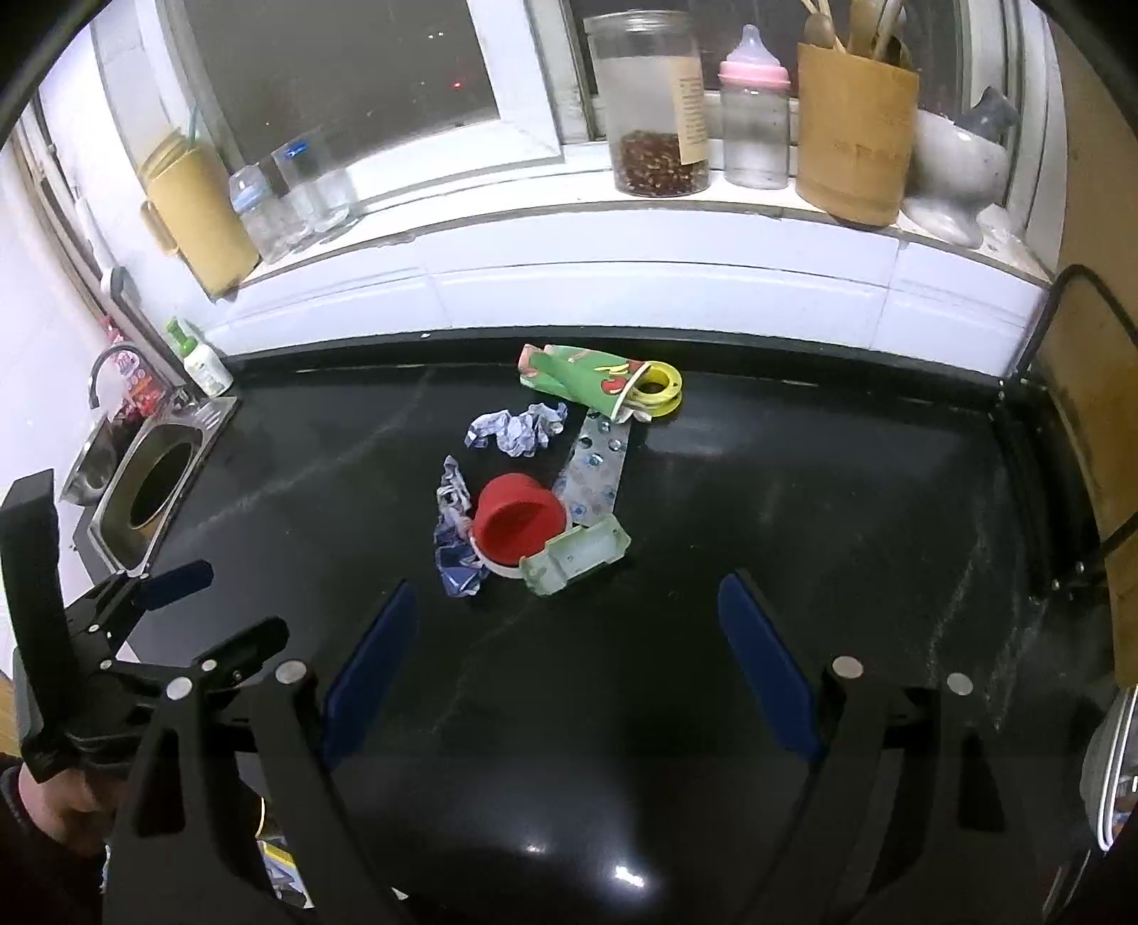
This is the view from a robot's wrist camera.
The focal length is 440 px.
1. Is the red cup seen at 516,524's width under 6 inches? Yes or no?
yes
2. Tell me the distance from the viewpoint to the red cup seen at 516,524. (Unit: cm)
roughly 31.3 centimetres
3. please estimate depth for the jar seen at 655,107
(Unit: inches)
roughly 9.5 inches
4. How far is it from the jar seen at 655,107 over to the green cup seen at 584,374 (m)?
roughly 0.229 metres
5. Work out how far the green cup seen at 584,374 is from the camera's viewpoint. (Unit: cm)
roughly 35.3 centimetres
